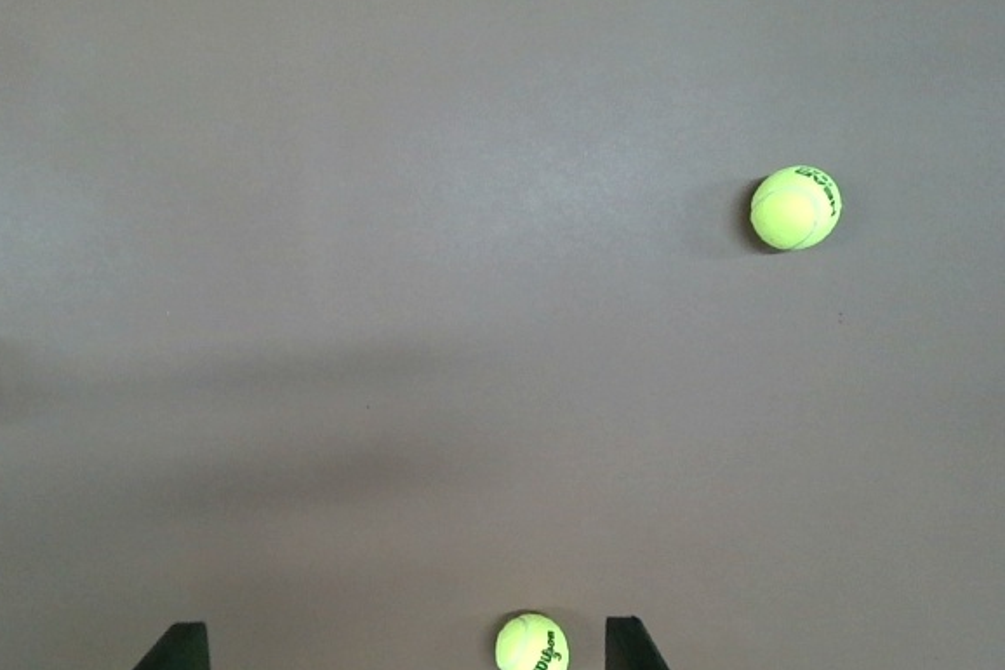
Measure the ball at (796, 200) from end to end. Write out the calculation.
Physical size ~ 6.6 cm
Edges: (796, 166), (796, 249)
Apparent size = 249 - 166 = 83 px
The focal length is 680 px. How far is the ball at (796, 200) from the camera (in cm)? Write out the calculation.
Distance from the camera = focal length * physical size / apparent size = 680 * 6.6 / 83 = 54.1 cm
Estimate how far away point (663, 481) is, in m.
0.632
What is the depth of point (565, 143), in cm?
57.3
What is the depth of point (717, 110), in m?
0.566
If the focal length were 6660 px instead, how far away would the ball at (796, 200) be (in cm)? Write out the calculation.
Distance from the camera = focal length * physical size / apparent size = 6660 * 6.6 / 83 = 529.6 cm
